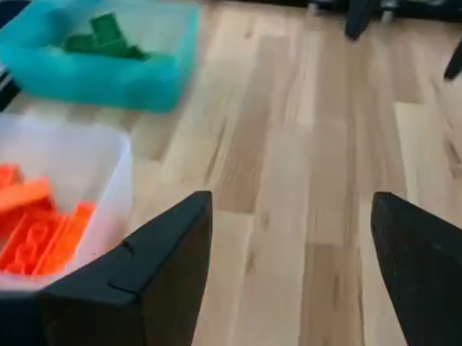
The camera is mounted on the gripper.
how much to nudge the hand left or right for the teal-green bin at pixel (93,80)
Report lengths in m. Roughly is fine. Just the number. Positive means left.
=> +0.18
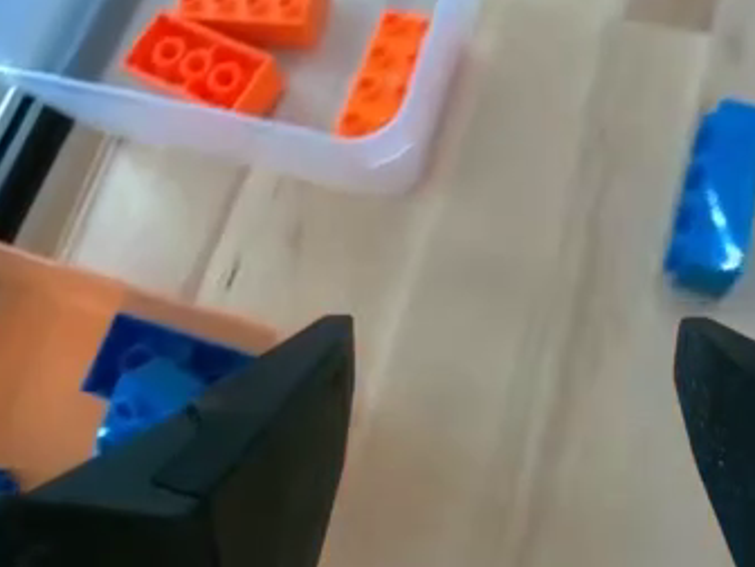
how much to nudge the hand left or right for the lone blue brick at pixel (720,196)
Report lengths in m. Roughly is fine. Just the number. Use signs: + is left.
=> -0.08
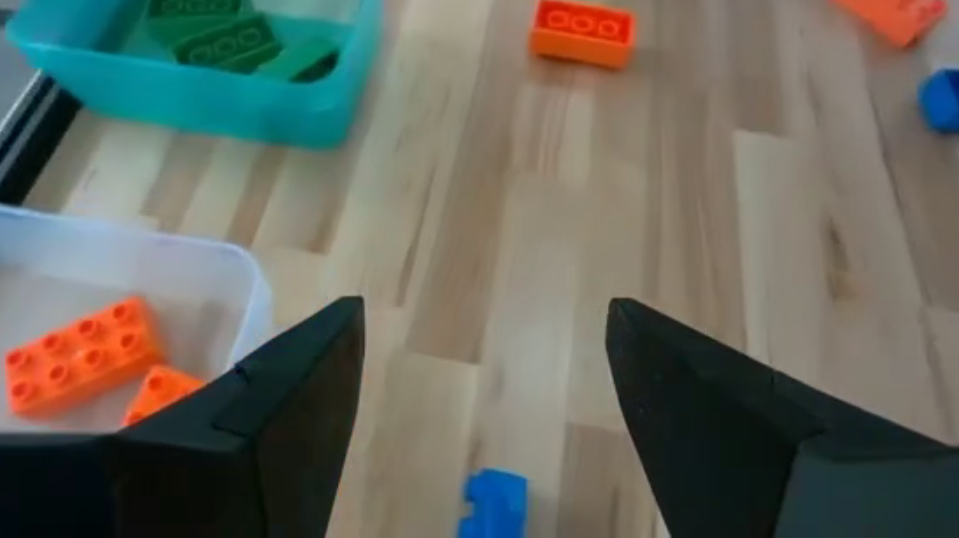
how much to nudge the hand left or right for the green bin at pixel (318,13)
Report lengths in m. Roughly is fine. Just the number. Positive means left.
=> +0.10
